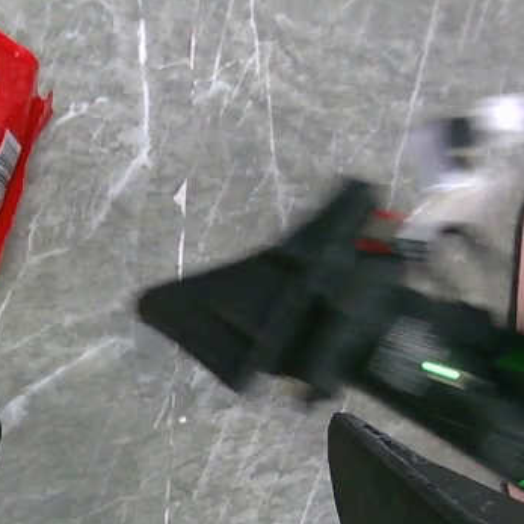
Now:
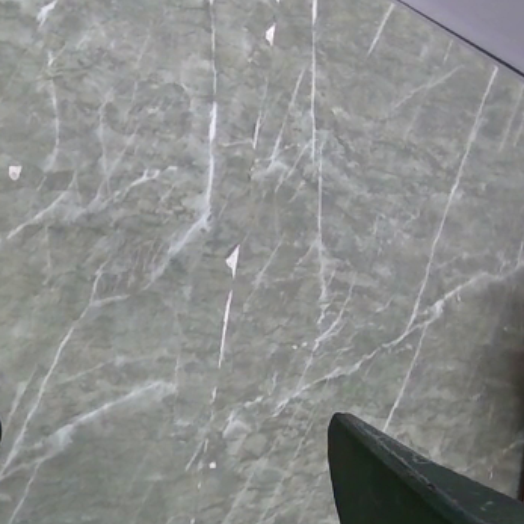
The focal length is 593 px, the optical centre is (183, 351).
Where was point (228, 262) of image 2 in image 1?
[176, 199]
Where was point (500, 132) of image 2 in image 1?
[459, 27]
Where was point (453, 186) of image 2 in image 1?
[413, 92]
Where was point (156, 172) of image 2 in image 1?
[84, 106]
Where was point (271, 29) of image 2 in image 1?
out of view
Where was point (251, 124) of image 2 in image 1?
[185, 41]
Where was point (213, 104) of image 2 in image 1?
[140, 22]
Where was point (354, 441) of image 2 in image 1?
on the gripper
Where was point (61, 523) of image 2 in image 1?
[25, 500]
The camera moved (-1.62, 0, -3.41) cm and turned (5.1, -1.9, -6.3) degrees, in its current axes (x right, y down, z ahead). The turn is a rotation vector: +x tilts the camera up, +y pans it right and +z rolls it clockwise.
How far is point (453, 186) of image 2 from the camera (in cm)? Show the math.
Same point in image 1: (413, 92)
Lens distortion: small
Corrected for the turn = (413, 92) rotated by (-5.1, 1.9, 6.3) degrees = (452, 176)
Shift in y = 176 - 186 = -10 px
Pixels from centre = 176 - 351 = -175 px
Depth = (focal length * move down - pixels from centre * move ahead) / shift = (593 * 0 - (-175) * (-3.41)) / (-10) = (0 - 596.75) / (-10) = -596.75 / (-10) = 59.7 cm
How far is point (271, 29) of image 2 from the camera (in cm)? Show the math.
Same point in image 1: out of view, so can't triangulate
Depth by eye: about 49.1 cm
